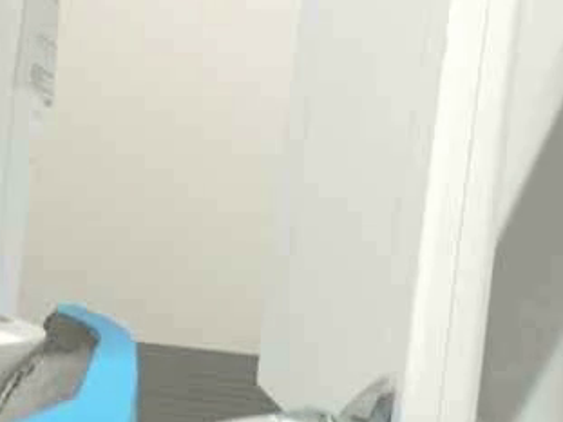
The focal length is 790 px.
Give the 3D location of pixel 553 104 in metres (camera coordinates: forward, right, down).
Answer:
(0.320, 0.104, -0.041)

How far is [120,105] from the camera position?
107.8cm

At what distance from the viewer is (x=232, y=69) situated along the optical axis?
1045mm

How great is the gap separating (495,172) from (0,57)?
0.157 meters

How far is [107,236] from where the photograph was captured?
3.631ft

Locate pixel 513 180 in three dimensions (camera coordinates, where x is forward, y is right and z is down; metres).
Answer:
(0.339, 0.095, -0.012)

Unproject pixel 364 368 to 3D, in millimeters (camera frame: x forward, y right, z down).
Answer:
(417, 44, 83)

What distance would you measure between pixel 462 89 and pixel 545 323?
0.417 feet

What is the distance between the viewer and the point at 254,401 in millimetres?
627

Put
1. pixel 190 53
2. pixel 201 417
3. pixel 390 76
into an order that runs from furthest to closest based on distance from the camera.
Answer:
pixel 190 53, pixel 201 417, pixel 390 76

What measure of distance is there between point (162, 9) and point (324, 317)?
0.693 meters

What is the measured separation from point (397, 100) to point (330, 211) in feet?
0.284

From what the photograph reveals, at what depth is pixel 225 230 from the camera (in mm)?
1071

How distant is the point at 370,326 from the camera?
1.364 feet

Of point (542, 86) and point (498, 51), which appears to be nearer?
point (498, 51)

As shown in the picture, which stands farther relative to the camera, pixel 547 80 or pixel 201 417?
pixel 201 417

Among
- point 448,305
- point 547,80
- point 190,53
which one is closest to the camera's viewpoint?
point 448,305

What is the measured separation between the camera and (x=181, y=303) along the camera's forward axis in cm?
109.2

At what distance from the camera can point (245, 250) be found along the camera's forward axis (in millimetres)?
1065

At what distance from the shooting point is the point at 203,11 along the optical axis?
40.93 inches

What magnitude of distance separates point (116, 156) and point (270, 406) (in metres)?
0.567

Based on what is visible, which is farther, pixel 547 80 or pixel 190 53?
pixel 190 53

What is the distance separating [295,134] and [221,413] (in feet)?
0.740
